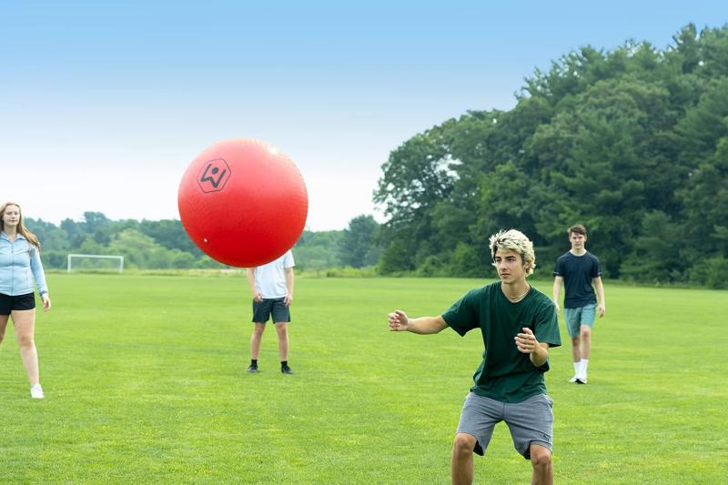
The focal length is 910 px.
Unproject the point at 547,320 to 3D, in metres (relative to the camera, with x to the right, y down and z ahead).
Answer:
(1.20, 0.51, 5.93)

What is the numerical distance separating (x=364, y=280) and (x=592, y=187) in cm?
1974

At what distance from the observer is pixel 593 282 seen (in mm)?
13172

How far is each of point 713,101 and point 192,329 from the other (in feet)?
190

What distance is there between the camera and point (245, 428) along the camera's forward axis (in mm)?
9273

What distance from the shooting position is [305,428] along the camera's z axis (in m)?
9.32

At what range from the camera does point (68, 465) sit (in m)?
7.54

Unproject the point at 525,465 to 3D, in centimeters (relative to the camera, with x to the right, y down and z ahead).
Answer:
(140, 194, 789)

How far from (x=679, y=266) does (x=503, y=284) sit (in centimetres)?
6822

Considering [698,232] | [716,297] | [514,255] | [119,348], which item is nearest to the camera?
[514,255]

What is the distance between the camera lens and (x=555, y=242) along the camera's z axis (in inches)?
3125

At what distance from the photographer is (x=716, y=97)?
68.9m

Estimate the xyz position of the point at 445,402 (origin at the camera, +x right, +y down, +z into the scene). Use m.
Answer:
(1.00, 1.96, 11.09)

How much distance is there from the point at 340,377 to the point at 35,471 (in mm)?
6474

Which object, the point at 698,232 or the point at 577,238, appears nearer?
the point at 577,238

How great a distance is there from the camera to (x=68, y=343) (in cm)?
1766

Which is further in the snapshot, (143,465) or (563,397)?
(563,397)

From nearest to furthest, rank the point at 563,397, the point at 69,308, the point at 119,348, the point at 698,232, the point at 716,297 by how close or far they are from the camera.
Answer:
the point at 563,397 → the point at 119,348 → the point at 69,308 → the point at 716,297 → the point at 698,232

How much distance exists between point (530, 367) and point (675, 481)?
2.21 meters

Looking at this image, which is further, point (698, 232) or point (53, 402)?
point (698, 232)

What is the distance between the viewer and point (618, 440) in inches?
349

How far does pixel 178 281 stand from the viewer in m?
61.7

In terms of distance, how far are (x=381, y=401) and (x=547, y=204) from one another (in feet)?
228
